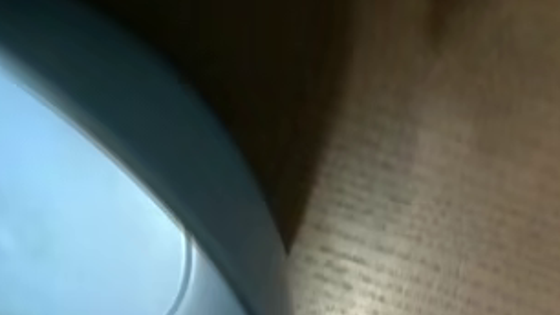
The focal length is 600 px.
**From the camera, how far is the point at column 169, row 306? Use inches. A rough figure will do.**
around 6 in

**What's the depth of the point at column 359, row 116 in this frame? Use inches. A rough figure will do.**
around 5 in

**Next: the point at column 507, row 32 or the point at column 451, row 237, which is closer to the camera?**
the point at column 507, row 32

**What's the camera depth reading for the point at column 482, row 119? Use inches. A rough figure will do.**
around 5 in

**What is the distance between the camera and the point at column 398, row 143? Use inches. A rough figure will do.**
around 5 in

**I want to know how far the point at column 429, row 295 is from the camera. Use inches. A rough figure will do.**
around 6 in

**How far apart are the point at column 451, row 237 and the point at column 398, row 143 in real space, point to point? Use inches. A rough figure will do.**
around 1 in

